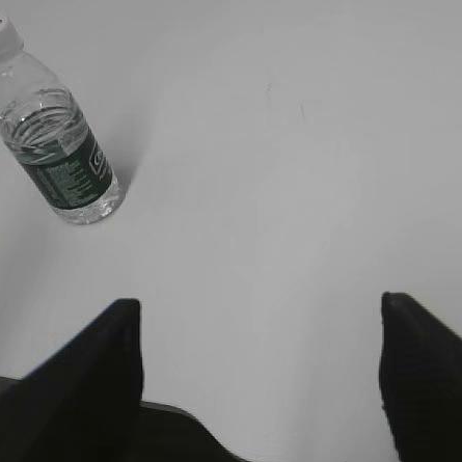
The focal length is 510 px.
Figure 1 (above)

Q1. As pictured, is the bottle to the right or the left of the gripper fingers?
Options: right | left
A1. left

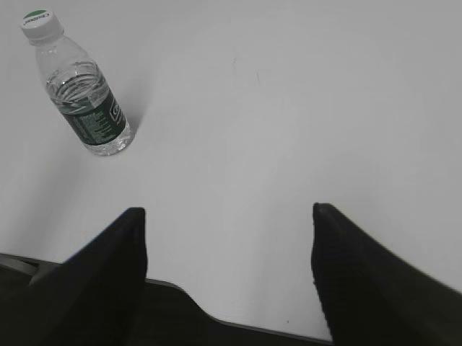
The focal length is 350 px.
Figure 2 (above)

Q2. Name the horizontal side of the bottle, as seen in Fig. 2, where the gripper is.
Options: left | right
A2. right

